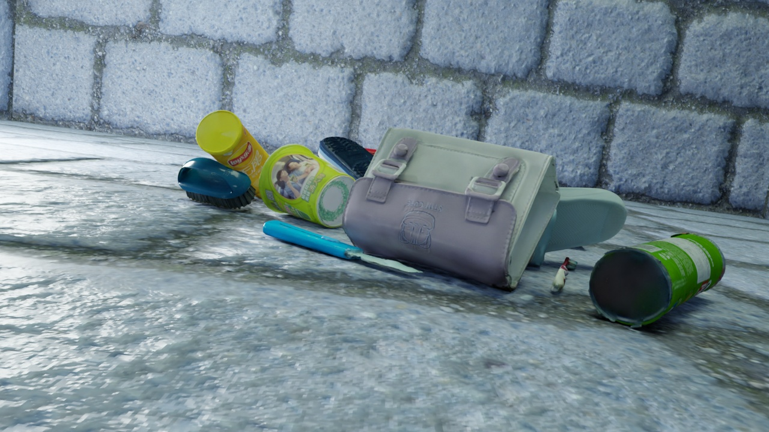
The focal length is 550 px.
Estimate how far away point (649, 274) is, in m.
0.521
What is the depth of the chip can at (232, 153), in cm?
91.1
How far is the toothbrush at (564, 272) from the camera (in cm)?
63.8
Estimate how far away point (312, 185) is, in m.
0.758
